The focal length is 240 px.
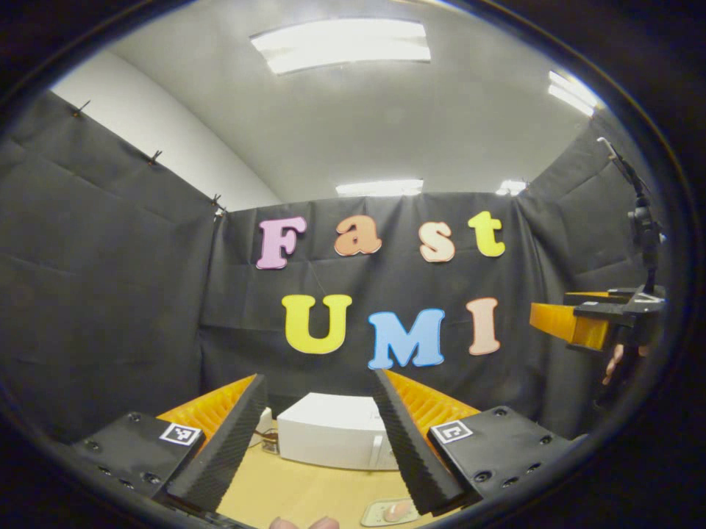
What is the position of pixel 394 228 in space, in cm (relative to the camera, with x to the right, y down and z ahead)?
(24.5, -23.8, 133.5)

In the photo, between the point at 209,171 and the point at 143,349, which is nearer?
the point at 143,349

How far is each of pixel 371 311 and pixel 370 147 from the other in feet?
7.74

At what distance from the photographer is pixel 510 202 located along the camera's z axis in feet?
4.47

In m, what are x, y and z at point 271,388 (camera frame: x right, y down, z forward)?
(-0.396, 0.727, 0.993)

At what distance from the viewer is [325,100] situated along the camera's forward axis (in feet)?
6.01

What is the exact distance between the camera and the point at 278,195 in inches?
141.50

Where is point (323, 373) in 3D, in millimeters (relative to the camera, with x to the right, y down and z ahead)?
(-128, 619, 1049)

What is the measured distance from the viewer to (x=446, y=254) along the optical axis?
1240 millimetres

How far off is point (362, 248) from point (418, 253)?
316 mm

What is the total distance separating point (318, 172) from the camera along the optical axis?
306.1 centimetres

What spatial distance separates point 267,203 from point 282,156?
84.3cm

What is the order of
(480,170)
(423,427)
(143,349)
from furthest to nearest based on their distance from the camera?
1. (480,170)
2. (143,349)
3. (423,427)

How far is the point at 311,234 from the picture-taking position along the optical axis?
1.35 meters

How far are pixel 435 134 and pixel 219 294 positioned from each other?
2814 millimetres

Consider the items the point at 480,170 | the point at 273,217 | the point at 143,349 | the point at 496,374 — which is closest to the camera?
the point at 143,349

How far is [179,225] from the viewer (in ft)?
3.40

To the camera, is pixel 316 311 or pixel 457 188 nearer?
pixel 316 311

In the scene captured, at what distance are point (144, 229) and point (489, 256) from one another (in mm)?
1872

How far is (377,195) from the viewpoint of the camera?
144.8 cm

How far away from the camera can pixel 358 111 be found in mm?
1989

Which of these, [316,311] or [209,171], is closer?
[316,311]

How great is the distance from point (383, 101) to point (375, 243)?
185.5 centimetres
